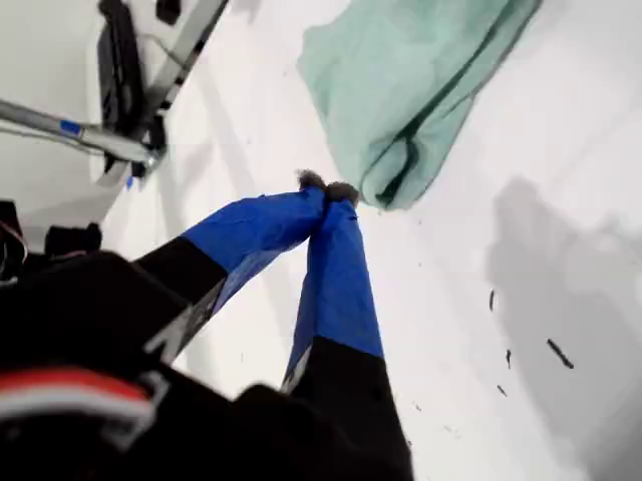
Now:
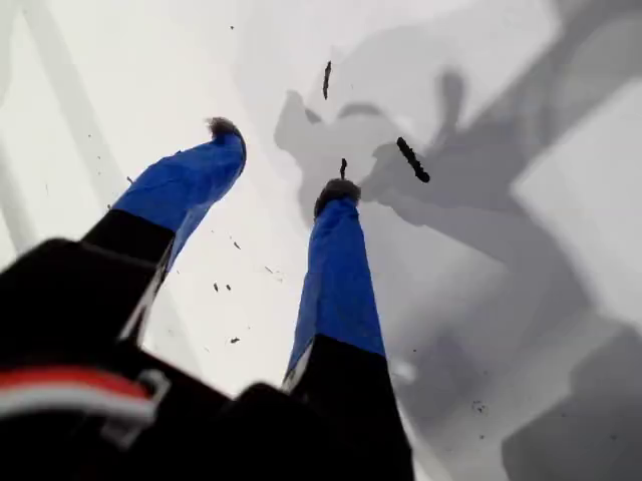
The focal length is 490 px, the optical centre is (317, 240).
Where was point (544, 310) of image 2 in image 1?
out of view
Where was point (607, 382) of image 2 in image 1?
out of view
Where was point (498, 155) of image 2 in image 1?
out of view
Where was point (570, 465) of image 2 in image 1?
out of view
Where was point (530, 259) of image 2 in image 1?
out of view
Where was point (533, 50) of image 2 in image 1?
out of view
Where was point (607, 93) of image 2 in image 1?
out of view
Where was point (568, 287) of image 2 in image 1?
out of view
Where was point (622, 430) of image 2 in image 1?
out of view
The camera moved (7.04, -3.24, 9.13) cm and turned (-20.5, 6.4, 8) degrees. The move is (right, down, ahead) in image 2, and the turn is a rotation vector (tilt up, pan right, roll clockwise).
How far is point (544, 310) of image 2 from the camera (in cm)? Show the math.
In image 1: out of view, so can't triangulate
Depth by eye ≈ 14.6 cm
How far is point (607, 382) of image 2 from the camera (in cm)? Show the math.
In image 1: out of view, so can't triangulate
Depth by eye ≈ 14.2 cm
